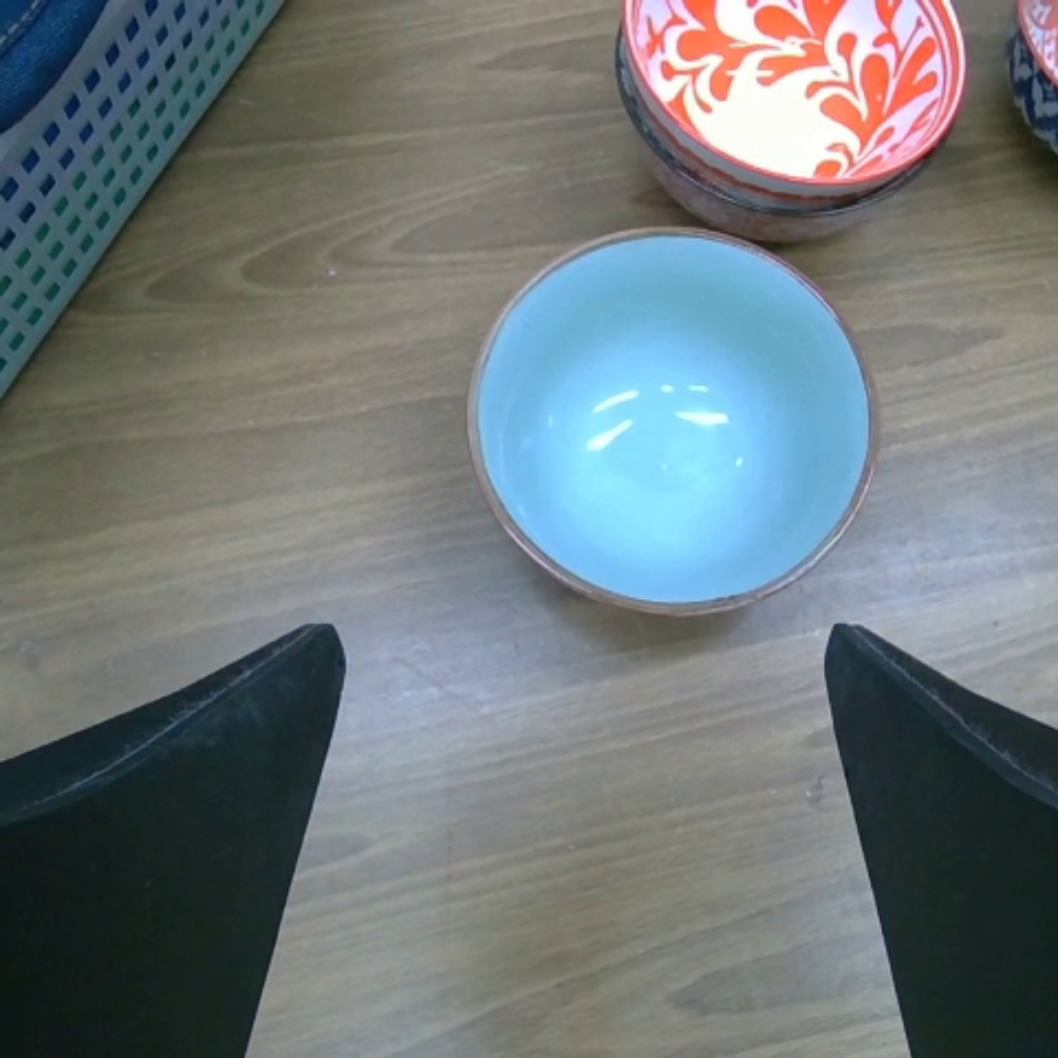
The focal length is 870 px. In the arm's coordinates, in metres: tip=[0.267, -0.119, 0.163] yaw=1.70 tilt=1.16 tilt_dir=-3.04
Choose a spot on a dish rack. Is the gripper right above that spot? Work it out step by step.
Dish rack: pixel (18, 214)
Spot straight below the gripper: (580, 718)
Error right in the image ~ -0.169 m
Error up in the image ~ 0.142 m
Image right, in the arm's axes = (cos(yaw), sin(yaw)) = (cos(1.70), sin(1.70)) = (-0.129, 0.992)
Image up, in the arm's axes = (-sin(yaw), cos(yaw)) = (-0.992, -0.129)
Move = error right * image right + error up * image up = -0.169 * (-0.129, 0.992) + 0.142 * (-0.992, -0.129) = (-0.119, -0.186) m
New position = tip + move = (0.267, -0.119) + (-0.119, -0.186) = (0.148, -0.305) m
Length of the move = sqrt((-0.119)**2 + (-0.186)**2) = 0.221 m
Lined up (within 0.02 m)? 0.221 >= 0.02, so no
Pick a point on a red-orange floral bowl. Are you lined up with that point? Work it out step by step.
Red-orange floral bowl: pixel (801, 98)
Spot straight below the gripper: (580, 718)
Error right in the image ~ 0.081 m
Error up in the image ~ 0.225 m
Image right, in the arm's axes = (cos(yaw), sin(yaw)) = (cos(1.70), sin(1.70)) = (-0.129, 0.992)
Image up, in the arm's axes = (-sin(yaw), cos(yaw)) = (-0.992, -0.129)
Move = error right * image right + error up * image up = 0.081 * (-0.129, 0.992) + 0.225 * (-0.992, -0.129) = (-0.234, 0.051) m
New position = tip + move = (0.267, -0.119) + (-0.234, 0.051) = (0.033, -0.068) m
Length of the move = sqrt((-0.234)**2 + 0.051**2) = 0.239 m
Lined up (within 0.02 m)? 0.239 >= 0.02, so no
